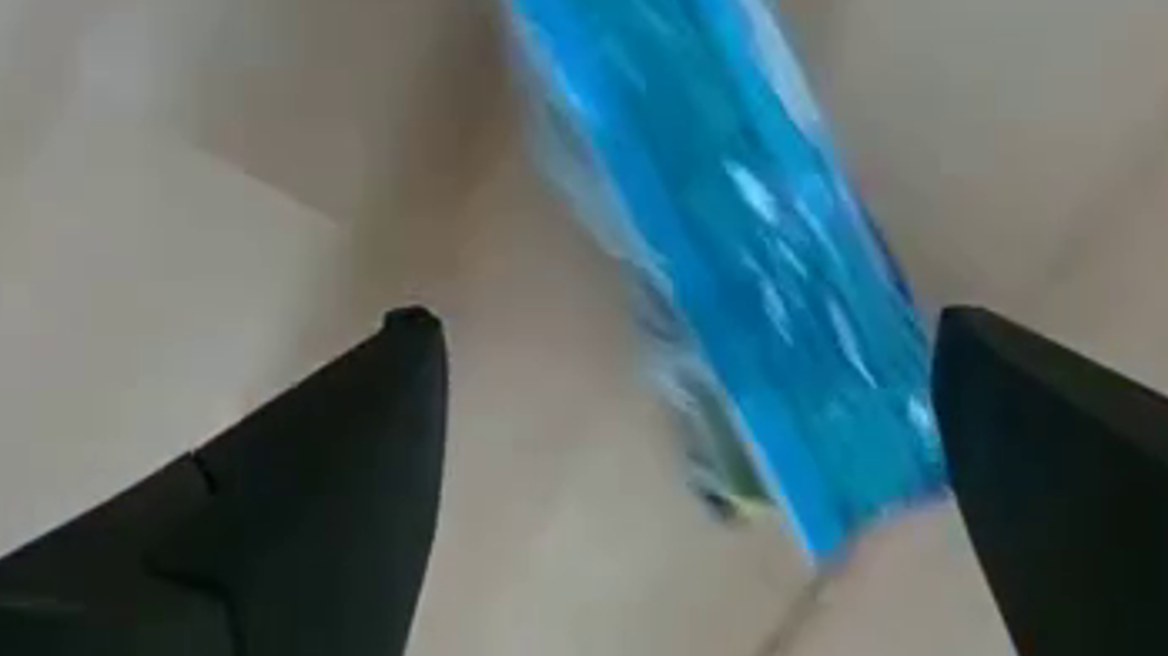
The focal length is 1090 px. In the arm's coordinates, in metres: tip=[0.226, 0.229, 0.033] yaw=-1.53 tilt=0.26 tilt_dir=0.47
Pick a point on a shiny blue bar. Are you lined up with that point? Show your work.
Shiny blue bar: at (634, 118)
Spot straight below the gripper: (720, 337)
Gap right in the image ≈ -0.009 m
Gap up in the image ≈ 0.023 m
Image right, in the arm's axes = (cos(yaw), sin(yaw)) = (cos(-1.53), sin(-1.53)) = (0.041, -0.999)
Image up, in the arm's axes = (-sin(yaw), cos(yaw)) = (0.999, 0.041)
Move = gap right × image right + gap up × image up = -0.009 × (0.041, -0.999) + 0.023 × (0.999, 0.041) = (0.023, 0.010) m
Target = tip + move = (0.226, 0.229) + (0.023, 0.010) = (0.249, 0.239) m
Distance to move = √(0.023² + 0.010²) = 0.025 m
Lined up (within 0.02 m)? 0.025 ≥ 0.02, so no
